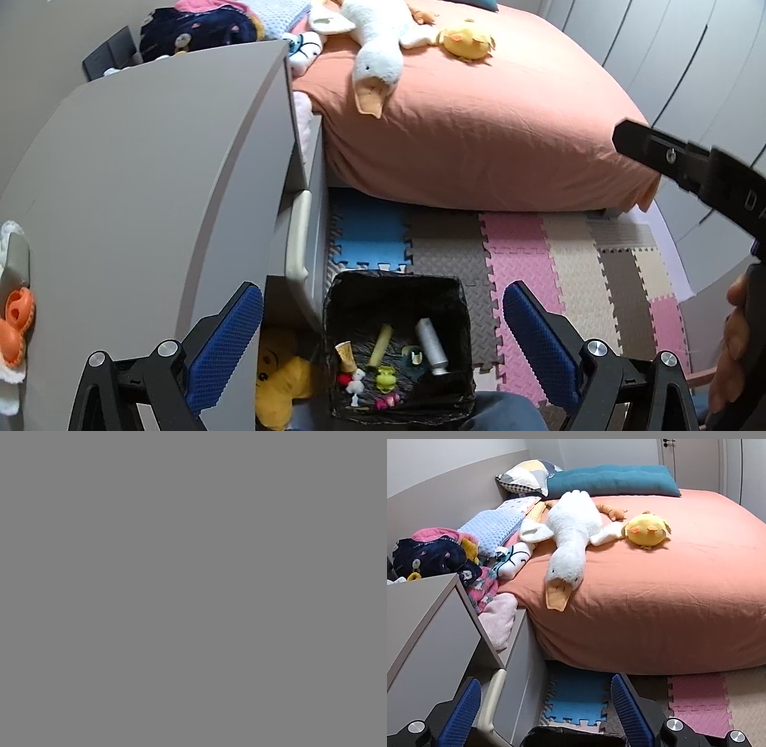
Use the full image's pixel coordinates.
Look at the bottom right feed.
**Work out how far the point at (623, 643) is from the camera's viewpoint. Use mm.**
863 millimeters.

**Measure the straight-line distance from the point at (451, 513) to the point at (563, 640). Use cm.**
90.2 centimeters.

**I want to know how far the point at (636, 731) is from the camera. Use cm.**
8.1 centimeters.

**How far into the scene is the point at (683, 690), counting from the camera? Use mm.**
910 millimeters.

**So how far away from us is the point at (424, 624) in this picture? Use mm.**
332 millimeters.

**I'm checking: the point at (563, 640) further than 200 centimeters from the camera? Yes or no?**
No.

